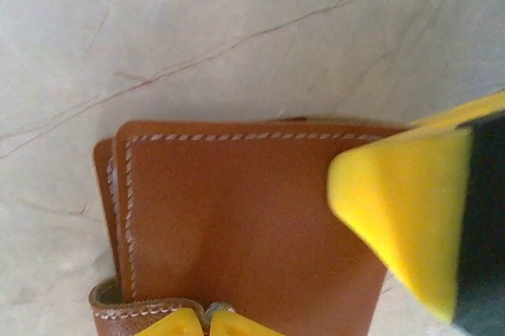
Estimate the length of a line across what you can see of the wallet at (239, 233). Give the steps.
Physical span ≈ 7.1 cm
Edges: (107, 224), (362, 242)
Span in pixels = √((362 − 107)² + (242 − 224)²) = 256 px
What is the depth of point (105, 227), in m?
0.102
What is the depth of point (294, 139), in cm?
8.6
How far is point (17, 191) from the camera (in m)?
0.094
